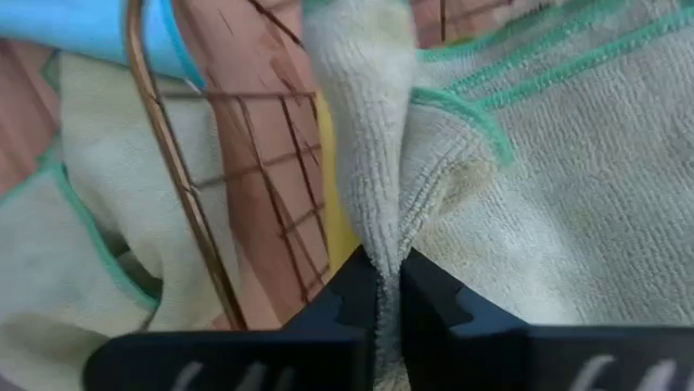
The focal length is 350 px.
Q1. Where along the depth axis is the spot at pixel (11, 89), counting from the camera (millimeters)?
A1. About 246 millimeters

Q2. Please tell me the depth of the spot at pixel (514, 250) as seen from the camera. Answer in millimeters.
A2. About 137 millimeters

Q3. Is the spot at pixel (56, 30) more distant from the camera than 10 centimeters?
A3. Yes

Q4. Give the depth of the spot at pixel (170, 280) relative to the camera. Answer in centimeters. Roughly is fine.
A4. About 18 centimeters

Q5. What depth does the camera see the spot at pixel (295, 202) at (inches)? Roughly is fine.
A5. About 9 inches

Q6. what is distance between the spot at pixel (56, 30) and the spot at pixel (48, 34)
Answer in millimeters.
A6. About 6 millimeters

